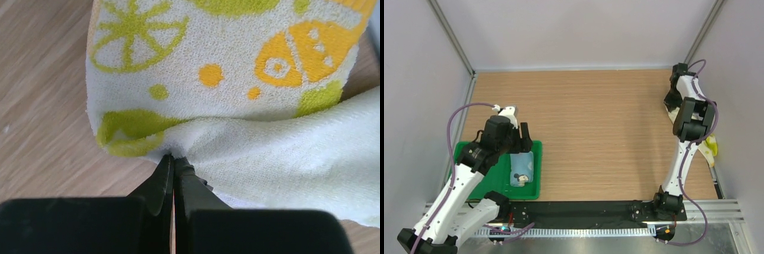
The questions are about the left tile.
Q: Is the gripper pointing at the yellow-cream towel near (228, 73) tightly enough, meaning within 3 cm?
A. No B. Yes
A: A
Q: From the camera, how far is the yellow-cream towel near (228, 73)?
A. 2.8 cm B. 12.5 cm C. 5.9 cm
A: B
